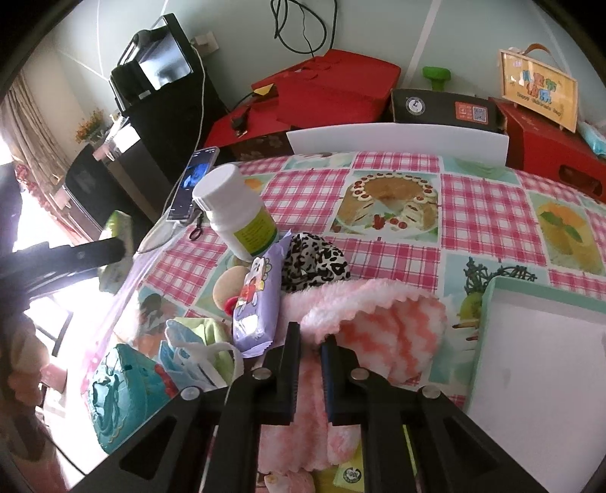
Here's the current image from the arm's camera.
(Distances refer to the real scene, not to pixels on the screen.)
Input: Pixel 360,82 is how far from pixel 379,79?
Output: ~5.3 centimeters.
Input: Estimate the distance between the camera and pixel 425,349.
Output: ~11.9 centimeters.
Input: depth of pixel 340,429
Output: ~9.7 centimeters.
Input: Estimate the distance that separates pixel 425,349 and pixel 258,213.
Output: ~18.2 centimeters.
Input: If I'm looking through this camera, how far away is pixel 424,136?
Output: ~29.0 centimeters.
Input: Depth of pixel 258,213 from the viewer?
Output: ~21.7 centimeters.
